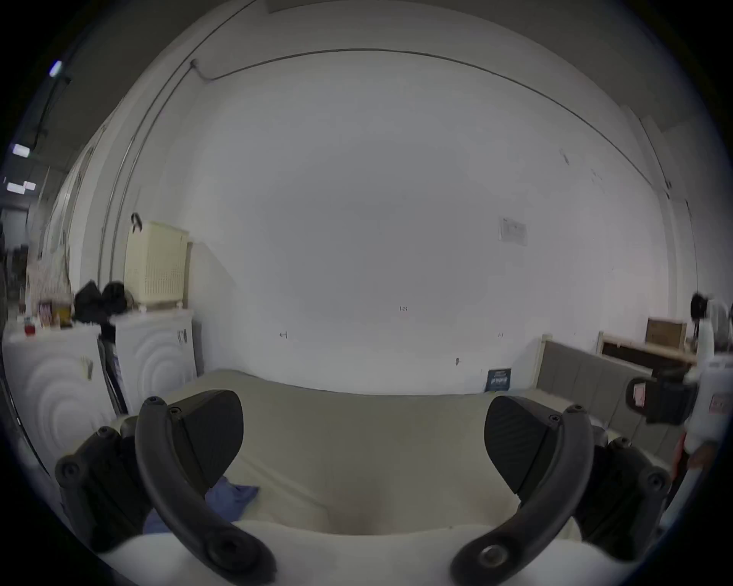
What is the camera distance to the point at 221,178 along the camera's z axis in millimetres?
648

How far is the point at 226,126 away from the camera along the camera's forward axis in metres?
0.636
